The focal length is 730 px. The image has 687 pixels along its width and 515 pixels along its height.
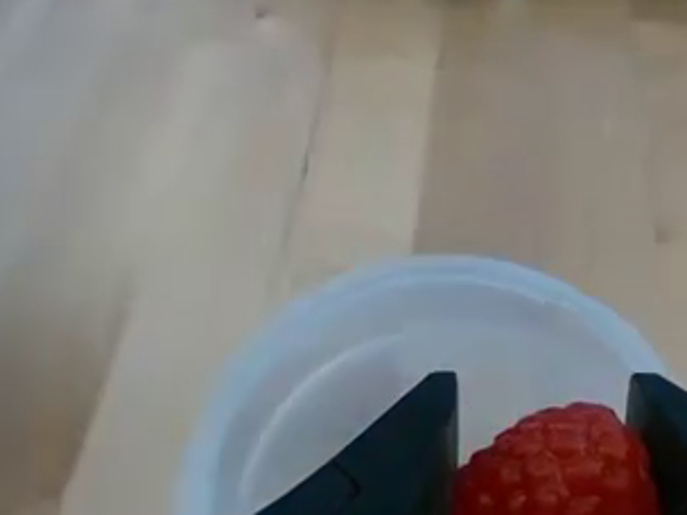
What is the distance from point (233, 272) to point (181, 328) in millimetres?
27

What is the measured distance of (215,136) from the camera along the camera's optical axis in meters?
0.311

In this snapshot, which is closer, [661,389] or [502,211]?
[661,389]

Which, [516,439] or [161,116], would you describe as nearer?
[516,439]

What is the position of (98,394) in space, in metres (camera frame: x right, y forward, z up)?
(-0.078, 0.254, -0.045)

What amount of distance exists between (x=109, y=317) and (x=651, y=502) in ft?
0.720

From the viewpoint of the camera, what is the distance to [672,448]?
7.7 centimetres

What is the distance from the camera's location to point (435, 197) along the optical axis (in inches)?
11.32

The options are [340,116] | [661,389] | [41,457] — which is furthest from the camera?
[340,116]

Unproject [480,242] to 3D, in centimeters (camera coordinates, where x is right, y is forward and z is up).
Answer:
(5.3, 27.5, 0.6)

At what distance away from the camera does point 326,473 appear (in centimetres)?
7.4

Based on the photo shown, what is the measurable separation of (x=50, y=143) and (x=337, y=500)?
0.912ft

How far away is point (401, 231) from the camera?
11.00 inches

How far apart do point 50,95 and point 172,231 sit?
90 mm

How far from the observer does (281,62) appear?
0.332 m

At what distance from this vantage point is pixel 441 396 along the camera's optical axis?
0.310 feet

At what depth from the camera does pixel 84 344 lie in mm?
264

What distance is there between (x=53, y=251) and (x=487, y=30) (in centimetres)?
20.5

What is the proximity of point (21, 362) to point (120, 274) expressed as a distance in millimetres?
42

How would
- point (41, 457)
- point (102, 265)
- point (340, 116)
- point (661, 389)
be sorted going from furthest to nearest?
point (340, 116) > point (102, 265) > point (41, 457) > point (661, 389)

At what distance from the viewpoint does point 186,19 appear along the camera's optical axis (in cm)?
34.9

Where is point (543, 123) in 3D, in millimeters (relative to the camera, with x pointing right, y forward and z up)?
(86, 306, 58)

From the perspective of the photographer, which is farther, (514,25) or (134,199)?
(514,25)
